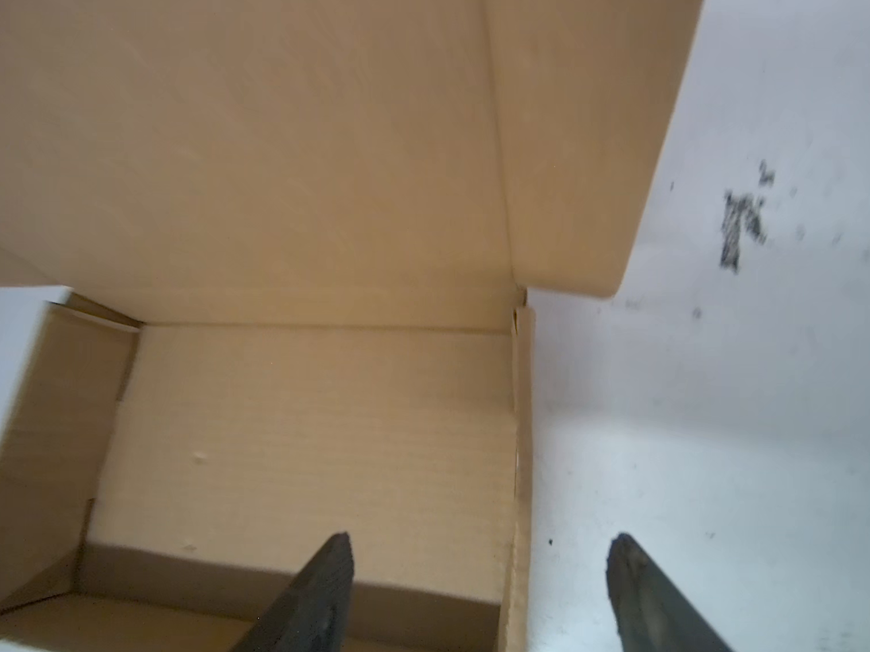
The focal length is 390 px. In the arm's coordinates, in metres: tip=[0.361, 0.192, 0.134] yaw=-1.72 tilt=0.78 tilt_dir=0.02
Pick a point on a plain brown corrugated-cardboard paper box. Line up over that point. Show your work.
Plain brown corrugated-cardboard paper box: at (300, 181)
Going straight down, the gripper lands at: (512, 502)
Error right in the image ≈ -0.056 m
Error up in the image ≈ 0.102 m
Image right, in the arm's axes = (cos(yaw), sin(yaw)) = (cos(-1.72), sin(-1.72)) = (-0.149, -0.989)
Image up, in the arm's axes = (-sin(yaw), cos(yaw)) = (0.989, -0.149)
Move = error right × image right + error up × image up = -0.056 × (-0.149, -0.989) + 0.102 × (0.989, -0.149) = (0.109, 0.040) m
Target = tip + move = (0.361, 0.192) + (0.109, 0.040) = (0.470, 0.232) m
Distance to move = √(0.109² + 0.040²) = 0.116 m
Already lined up (within 0.02 m)? 0.116 ≥ 0.02, so no
